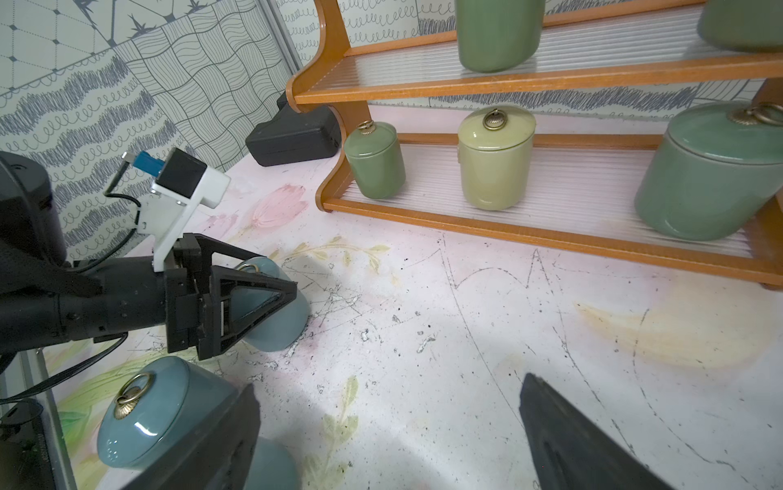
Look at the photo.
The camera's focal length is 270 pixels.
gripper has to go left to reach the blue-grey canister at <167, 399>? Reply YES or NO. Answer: YES.
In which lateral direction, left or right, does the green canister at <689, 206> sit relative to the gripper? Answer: Right.
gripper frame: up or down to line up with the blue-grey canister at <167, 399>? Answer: Down.
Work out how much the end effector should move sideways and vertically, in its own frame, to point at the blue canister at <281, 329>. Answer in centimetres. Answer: Left by 11.5 cm / down by 12.2 cm.
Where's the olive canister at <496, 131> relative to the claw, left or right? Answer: Right.
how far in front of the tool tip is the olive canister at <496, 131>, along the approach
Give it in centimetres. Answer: 23.5 cm.
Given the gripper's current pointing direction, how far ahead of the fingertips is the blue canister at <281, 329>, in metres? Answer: 0.158 m.
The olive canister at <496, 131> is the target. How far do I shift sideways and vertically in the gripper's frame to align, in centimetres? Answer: Right by 10.9 cm / up by 5.5 cm.
